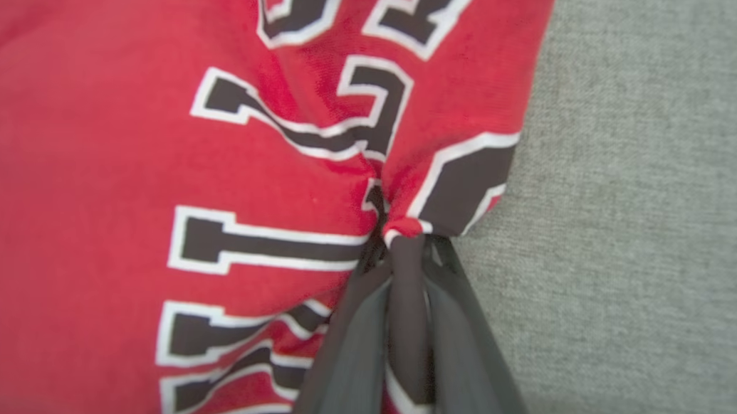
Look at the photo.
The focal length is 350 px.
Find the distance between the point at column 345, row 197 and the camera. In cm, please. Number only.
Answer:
8.4
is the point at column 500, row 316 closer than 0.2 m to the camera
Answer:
yes
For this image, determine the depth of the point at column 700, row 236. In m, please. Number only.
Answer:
0.082
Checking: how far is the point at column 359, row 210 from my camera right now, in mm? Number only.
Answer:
84
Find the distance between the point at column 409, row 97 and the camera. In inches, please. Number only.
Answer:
3.0
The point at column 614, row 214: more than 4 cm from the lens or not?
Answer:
yes
